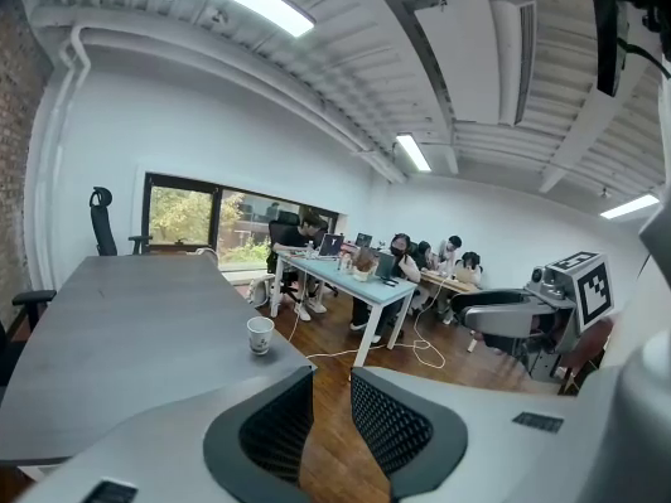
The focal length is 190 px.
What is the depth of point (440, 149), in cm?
292.5
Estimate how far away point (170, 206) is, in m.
1.759
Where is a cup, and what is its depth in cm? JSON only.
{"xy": [261, 335], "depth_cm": 47.0}
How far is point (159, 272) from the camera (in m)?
0.768
